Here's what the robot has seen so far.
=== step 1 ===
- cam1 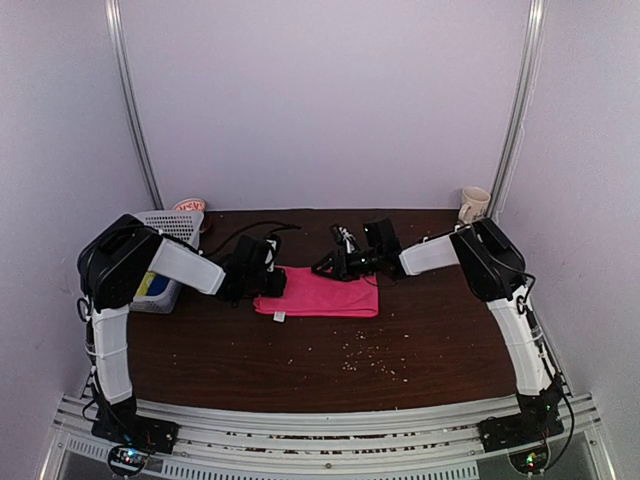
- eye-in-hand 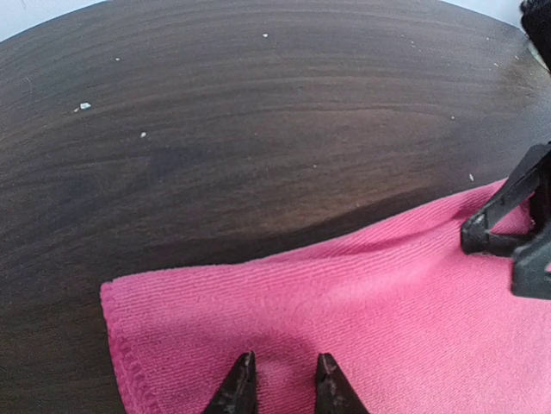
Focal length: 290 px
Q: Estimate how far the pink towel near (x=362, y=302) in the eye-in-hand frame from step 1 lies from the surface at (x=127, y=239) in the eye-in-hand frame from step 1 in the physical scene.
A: 4.1 inches
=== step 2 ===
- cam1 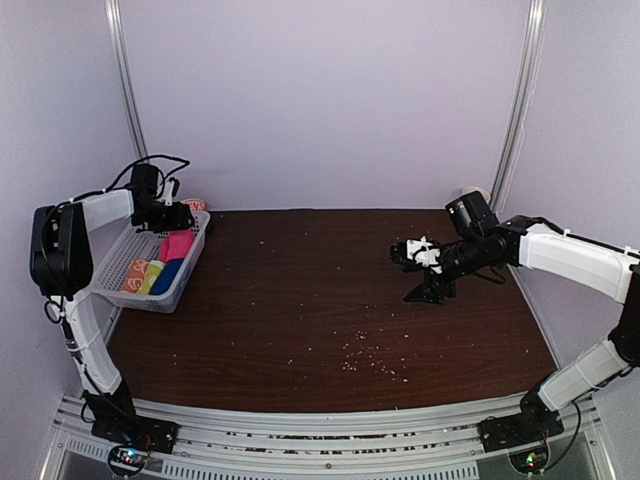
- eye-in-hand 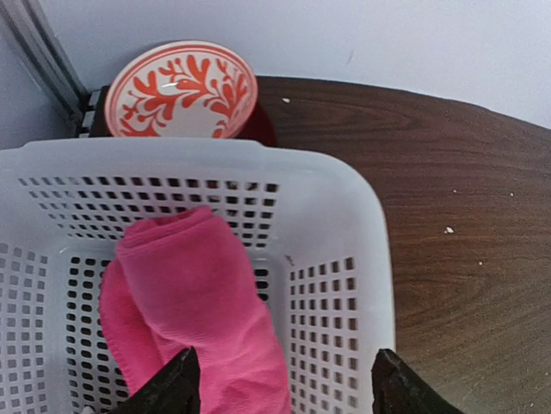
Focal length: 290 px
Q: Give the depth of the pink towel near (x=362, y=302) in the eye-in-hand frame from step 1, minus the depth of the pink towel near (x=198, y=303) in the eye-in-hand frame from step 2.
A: -1.1 inches
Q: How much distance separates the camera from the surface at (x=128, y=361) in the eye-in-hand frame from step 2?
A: 5.5 inches
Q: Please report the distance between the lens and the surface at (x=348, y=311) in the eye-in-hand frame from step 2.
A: 5.6 inches
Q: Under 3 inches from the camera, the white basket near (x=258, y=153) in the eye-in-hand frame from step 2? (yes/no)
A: no
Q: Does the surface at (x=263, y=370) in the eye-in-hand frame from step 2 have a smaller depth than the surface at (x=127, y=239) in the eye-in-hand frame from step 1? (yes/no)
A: no
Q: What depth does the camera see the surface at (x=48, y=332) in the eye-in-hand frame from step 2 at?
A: 6.6 inches
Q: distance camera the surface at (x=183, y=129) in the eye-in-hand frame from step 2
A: 9.1 inches
